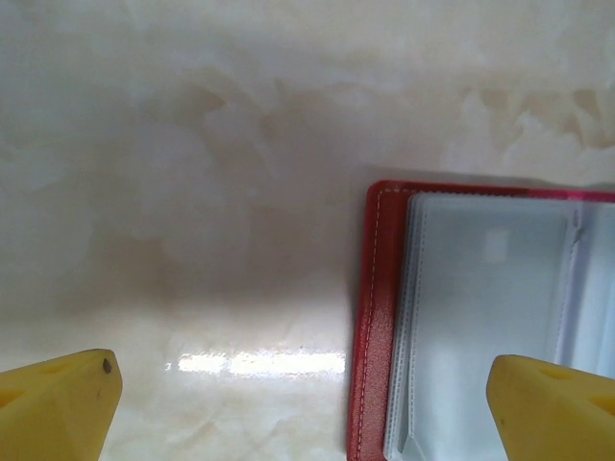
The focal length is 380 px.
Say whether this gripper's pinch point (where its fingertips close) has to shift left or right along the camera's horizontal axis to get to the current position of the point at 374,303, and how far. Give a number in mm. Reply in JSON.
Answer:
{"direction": "right", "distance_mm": 24}

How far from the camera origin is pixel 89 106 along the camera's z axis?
108mm

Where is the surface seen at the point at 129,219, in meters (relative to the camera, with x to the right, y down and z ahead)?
(-0.052, -0.004, 0.114)

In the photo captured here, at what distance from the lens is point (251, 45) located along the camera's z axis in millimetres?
112

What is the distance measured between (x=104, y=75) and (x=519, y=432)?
0.458 feet

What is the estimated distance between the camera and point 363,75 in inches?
4.70

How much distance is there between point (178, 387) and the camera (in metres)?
0.125

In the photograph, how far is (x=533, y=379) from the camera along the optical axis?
0.254ft

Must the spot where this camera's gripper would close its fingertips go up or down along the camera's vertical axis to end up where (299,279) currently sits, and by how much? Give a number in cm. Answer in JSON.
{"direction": "up", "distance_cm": 1.9}

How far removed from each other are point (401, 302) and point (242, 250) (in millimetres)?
56

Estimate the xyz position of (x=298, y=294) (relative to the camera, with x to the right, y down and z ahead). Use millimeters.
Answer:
(-1, 20, 127)

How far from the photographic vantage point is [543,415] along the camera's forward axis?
7.4cm

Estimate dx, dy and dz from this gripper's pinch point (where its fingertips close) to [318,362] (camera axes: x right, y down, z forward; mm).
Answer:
(5, 11, 38)

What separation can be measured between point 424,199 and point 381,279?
0.099 feet

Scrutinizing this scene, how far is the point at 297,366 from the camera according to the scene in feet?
0.429

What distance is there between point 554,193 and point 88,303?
164 millimetres

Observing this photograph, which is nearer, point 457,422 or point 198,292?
point 198,292

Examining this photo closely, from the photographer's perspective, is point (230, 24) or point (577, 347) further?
point (577, 347)

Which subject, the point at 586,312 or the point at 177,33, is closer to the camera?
the point at 177,33

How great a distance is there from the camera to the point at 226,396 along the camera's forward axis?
0.128 metres

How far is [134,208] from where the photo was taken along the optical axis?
11.4 centimetres

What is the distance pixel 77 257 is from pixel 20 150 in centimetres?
3.4

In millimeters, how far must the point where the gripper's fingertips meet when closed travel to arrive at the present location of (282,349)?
36

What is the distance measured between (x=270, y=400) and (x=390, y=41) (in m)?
0.126

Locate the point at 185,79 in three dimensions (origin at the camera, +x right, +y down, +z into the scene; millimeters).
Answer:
(-34, -46, 111)
